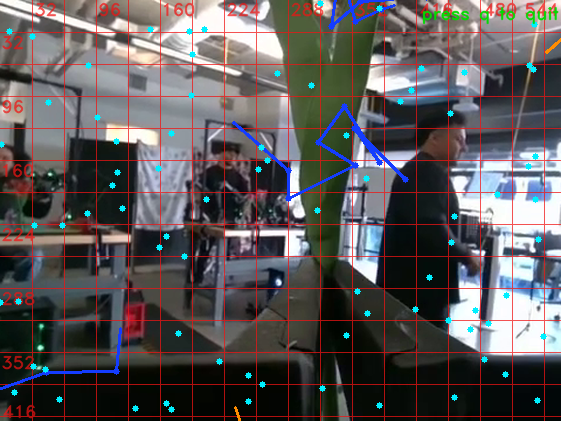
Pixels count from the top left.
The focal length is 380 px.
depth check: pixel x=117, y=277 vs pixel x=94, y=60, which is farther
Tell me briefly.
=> That would be pixel x=94, y=60.
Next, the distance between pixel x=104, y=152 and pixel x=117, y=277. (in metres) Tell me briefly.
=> roughly 3.09 metres
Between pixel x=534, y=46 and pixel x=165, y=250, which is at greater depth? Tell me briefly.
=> The more distant is pixel x=165, y=250.
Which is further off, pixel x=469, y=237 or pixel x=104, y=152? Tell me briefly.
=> That would be pixel x=104, y=152.
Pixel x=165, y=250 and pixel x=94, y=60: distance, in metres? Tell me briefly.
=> Somewhere around 2.67 metres.
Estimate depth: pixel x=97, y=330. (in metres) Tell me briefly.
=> That's 2.99 metres.
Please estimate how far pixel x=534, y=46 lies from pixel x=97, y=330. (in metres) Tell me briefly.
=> It comes to 5.13 metres.
